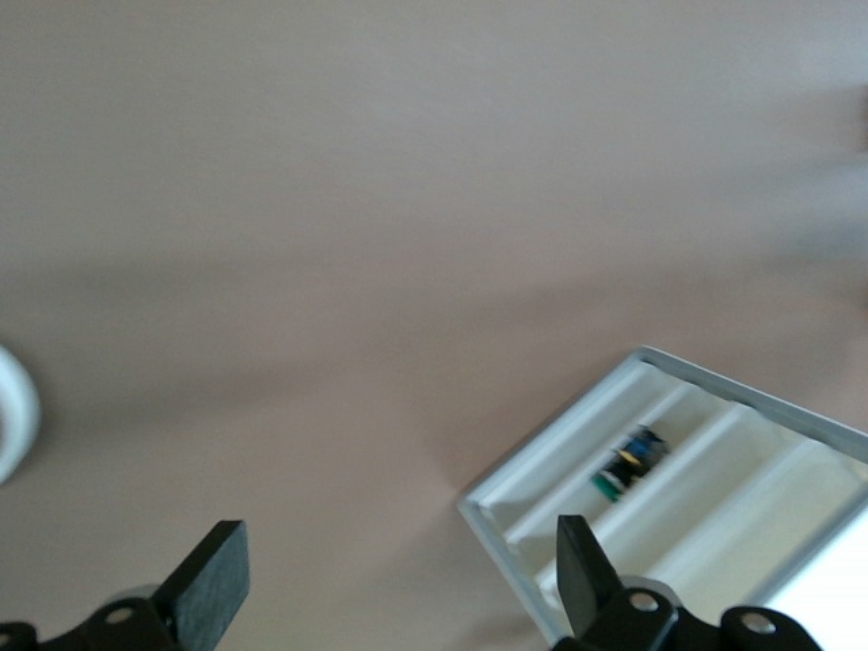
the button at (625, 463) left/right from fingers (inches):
right: 7.6
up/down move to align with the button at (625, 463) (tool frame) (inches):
down: 3.9
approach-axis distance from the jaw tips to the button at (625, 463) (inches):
13.5
